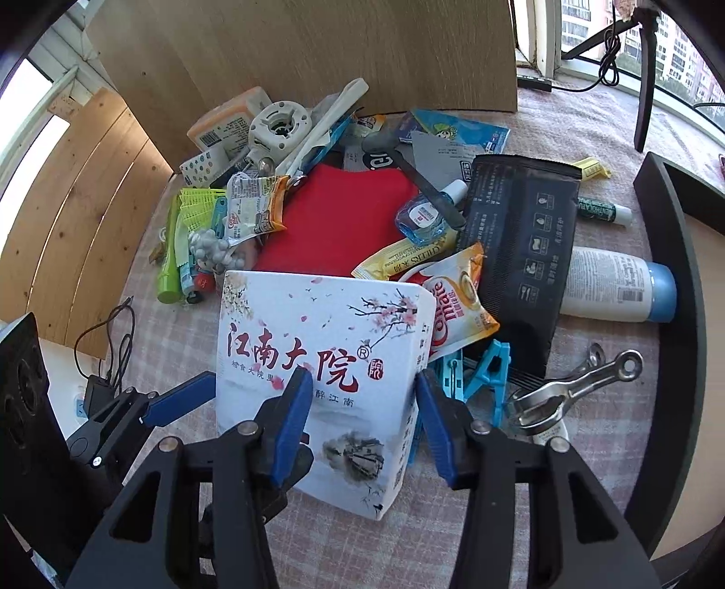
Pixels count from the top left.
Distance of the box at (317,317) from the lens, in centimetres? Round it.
13 centimetres.
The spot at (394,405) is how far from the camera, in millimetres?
107 millimetres.
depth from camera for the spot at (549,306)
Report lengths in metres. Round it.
0.12 metres.
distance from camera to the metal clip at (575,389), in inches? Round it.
5 inches.
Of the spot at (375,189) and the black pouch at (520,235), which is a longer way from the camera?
The spot at (375,189).
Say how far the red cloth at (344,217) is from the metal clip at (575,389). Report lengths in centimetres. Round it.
18 centimetres.
